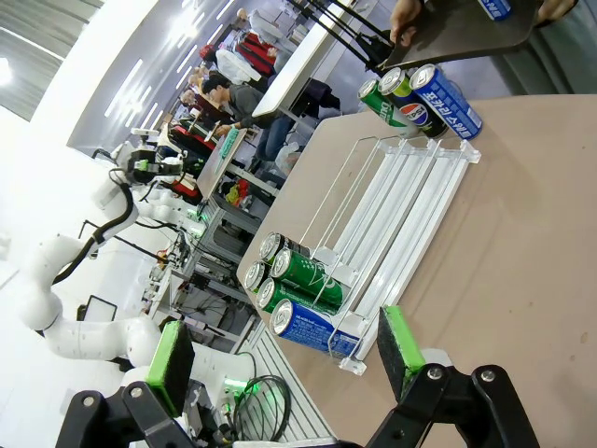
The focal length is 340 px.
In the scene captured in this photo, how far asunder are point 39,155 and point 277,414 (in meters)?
4.014

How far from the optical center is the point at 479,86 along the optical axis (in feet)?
5.670

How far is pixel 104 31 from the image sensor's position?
121.68 inches

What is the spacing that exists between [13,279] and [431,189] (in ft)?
13.524

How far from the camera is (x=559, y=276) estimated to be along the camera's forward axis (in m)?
0.285

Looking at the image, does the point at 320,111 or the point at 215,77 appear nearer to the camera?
the point at 215,77

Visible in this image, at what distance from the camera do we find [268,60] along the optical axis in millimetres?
4280

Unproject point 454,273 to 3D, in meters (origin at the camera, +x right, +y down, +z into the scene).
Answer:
(0.204, 0.054, 0.412)

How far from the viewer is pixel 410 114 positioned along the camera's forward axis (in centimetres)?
52.8

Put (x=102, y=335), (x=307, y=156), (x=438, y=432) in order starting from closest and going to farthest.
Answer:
(x=438, y=432) → (x=102, y=335) → (x=307, y=156)

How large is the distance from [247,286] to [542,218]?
0.461 meters

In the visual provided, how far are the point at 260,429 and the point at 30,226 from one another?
3892mm

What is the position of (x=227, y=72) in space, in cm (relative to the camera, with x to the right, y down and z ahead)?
(-76.4, -169.1, 328.0)

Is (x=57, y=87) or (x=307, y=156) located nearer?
(x=307, y=156)

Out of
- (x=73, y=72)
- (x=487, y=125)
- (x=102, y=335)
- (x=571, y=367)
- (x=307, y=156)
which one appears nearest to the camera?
(x=571, y=367)

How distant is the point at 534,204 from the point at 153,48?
4745 mm

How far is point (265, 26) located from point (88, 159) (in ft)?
10.157

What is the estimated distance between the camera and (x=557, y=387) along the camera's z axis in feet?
0.765

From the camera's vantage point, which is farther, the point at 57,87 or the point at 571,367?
the point at 57,87

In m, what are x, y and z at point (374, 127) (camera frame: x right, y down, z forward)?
(0.179, -0.248, 0.769)

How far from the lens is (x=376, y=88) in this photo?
1.840 ft

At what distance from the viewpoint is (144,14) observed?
10.698 ft

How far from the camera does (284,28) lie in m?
4.612
